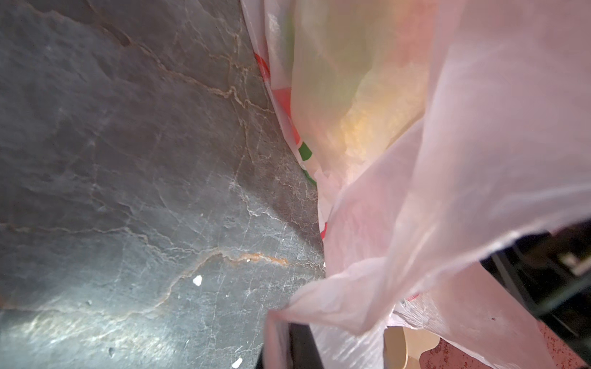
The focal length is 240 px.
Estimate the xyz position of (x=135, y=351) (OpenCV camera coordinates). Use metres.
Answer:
(-0.085, 0.083, 0.127)

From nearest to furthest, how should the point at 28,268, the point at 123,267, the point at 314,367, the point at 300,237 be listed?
the point at 314,367, the point at 28,268, the point at 123,267, the point at 300,237

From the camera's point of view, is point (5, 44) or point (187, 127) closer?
point (5, 44)

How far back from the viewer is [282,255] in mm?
203

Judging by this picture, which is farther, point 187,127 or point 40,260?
point 187,127

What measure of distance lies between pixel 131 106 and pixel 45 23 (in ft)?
0.116

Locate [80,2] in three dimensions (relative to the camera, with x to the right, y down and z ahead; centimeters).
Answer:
(-8.4, -6.7, 9.3)

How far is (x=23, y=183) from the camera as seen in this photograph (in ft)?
0.290

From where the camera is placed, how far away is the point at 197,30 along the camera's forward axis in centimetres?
12.7

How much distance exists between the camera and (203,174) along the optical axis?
14.0 cm

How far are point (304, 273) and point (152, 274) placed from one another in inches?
5.37

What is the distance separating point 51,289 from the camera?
9.8 centimetres

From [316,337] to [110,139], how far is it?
0.381 ft

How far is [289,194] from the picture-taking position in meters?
0.198

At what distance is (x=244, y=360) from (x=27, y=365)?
12.8 cm

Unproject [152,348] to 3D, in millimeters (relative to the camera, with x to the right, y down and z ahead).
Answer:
(-79, 85, 133)

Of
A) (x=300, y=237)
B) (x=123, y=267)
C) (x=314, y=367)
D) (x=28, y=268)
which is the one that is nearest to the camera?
(x=314, y=367)

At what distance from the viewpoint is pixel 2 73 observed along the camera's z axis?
81mm

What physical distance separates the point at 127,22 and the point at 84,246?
94 millimetres

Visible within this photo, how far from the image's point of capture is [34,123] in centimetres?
8.8

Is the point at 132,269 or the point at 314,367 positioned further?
the point at 132,269

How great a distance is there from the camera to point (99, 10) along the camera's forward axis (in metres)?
0.097

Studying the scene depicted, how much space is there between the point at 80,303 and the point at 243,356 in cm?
12.2
